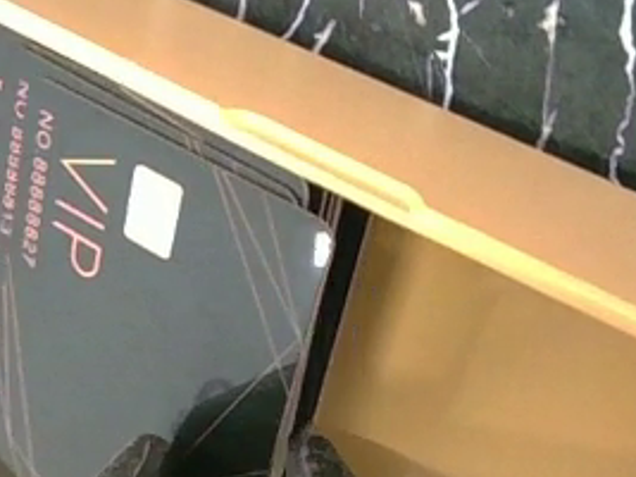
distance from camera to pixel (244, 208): 132 millimetres
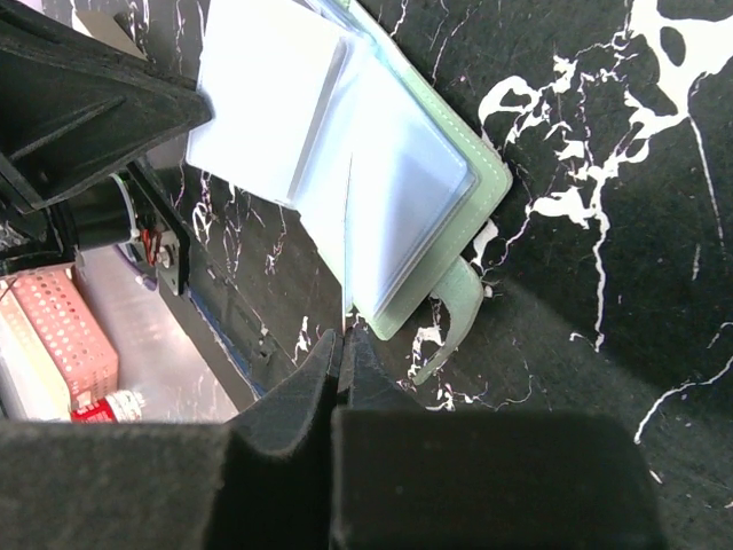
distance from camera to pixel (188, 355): 487 millimetres
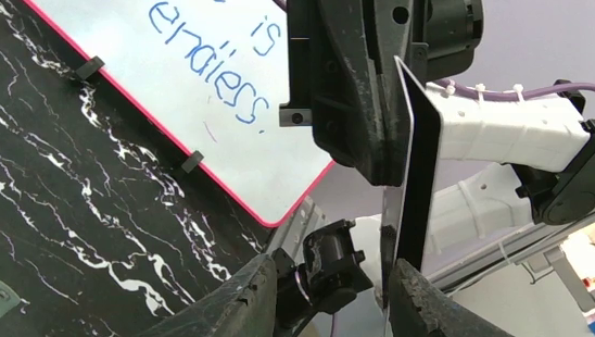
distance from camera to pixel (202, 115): 611 millimetres
